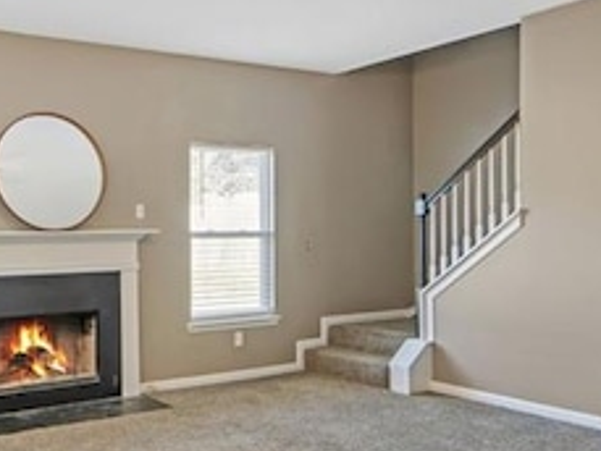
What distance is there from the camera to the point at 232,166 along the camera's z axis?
6.12m

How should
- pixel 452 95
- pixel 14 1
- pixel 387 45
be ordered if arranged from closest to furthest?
pixel 14 1 < pixel 387 45 < pixel 452 95

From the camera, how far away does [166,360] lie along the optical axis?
5539 mm

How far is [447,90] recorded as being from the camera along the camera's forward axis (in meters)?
7.17

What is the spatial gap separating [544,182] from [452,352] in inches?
54.6

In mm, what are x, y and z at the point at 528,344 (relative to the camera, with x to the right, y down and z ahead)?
(1437, 816, 5386)

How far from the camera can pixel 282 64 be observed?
20.6ft

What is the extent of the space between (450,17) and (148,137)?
2.20 metres

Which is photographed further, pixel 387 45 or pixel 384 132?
pixel 384 132

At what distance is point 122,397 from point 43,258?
48.0 inches

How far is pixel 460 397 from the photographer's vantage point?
5.69m

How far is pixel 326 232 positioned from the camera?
6.71 metres

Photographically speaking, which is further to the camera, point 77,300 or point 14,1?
point 77,300

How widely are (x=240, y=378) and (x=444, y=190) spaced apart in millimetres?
2163

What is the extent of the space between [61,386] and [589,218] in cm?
359

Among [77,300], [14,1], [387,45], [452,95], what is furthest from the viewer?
[452,95]

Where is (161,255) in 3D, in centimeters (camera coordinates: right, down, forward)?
(-110, 23, 555)

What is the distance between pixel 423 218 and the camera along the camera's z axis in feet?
19.7

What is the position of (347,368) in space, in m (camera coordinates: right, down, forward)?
(0.33, 1.18, 6.19)

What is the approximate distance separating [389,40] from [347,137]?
1.36 meters

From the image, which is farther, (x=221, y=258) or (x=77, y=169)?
(x=221, y=258)

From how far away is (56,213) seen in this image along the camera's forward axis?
192 inches

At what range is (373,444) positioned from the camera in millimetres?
4408
